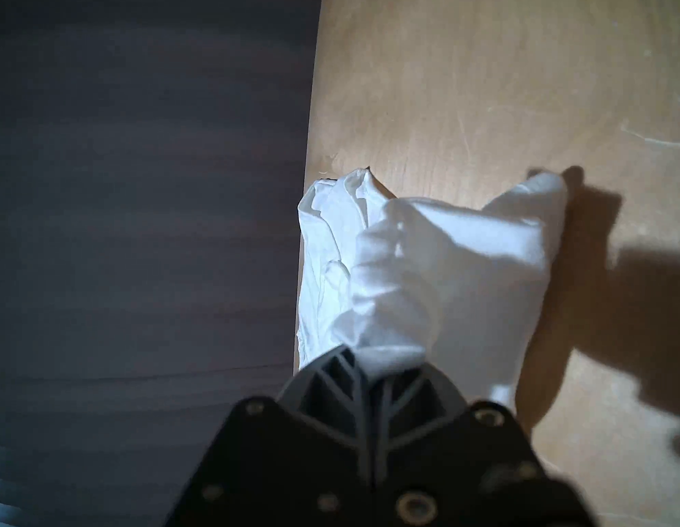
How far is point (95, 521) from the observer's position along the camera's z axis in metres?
1.237

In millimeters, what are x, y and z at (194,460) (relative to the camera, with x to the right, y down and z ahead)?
(-581, 775, 1260)

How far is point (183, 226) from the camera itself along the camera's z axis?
91.2 cm

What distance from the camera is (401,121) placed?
0.719 feet

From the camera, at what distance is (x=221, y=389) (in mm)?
1172

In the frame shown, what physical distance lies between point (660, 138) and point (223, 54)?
3.050 ft

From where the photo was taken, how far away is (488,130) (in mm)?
146

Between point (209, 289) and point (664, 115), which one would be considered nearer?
point (664, 115)

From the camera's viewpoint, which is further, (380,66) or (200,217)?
(200,217)

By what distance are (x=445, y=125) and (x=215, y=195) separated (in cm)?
84.1

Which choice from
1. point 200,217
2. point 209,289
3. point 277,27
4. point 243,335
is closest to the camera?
point 277,27

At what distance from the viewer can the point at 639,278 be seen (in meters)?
0.088

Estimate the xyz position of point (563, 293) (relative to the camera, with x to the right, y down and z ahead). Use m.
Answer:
(0.083, 0.012, 0.114)

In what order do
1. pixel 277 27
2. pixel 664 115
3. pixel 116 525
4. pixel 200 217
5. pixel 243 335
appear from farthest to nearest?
pixel 116 525 → pixel 243 335 → pixel 200 217 → pixel 277 27 → pixel 664 115

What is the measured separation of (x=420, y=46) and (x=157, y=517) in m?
1.926

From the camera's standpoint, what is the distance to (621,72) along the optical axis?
0.086 m

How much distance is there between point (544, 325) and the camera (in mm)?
120

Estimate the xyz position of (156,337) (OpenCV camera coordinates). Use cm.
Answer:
(-56.7, 23.0, 101.7)

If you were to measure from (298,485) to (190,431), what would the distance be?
1.394 m

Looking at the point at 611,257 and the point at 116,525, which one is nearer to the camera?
the point at 611,257

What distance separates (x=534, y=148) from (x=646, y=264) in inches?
2.46

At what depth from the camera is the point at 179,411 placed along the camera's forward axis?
1.153 meters

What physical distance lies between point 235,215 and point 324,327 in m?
0.677
